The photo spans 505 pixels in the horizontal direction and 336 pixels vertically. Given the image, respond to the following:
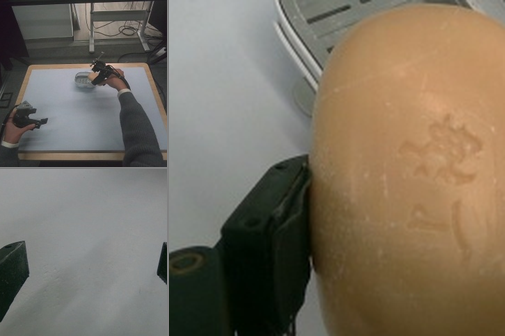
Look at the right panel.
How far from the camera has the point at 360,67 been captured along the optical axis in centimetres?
7.7

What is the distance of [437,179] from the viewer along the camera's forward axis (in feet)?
0.226

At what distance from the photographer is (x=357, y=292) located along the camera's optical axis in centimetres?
7.5

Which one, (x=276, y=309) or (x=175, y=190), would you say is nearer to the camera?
(x=276, y=309)

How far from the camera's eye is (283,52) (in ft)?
0.718

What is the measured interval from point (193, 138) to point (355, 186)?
15.6 cm

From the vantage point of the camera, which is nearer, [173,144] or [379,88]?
[379,88]

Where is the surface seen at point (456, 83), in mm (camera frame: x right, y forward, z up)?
(22, 71, 16)

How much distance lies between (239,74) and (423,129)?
6.53 inches

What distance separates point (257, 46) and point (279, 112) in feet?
0.128

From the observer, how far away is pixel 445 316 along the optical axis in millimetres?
70

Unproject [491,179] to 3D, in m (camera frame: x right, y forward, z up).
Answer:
(0.028, 0.069, -0.002)

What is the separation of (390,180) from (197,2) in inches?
7.75

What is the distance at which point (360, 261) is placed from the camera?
7.4 cm

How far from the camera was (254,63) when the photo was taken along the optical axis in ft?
0.714

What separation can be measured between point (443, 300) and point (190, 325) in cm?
4.0

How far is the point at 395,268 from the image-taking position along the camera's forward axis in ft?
0.233

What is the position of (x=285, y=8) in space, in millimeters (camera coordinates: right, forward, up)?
(-21, 170, 67)

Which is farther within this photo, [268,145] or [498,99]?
[268,145]

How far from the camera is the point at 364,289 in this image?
74mm

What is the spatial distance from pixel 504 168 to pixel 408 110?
20mm
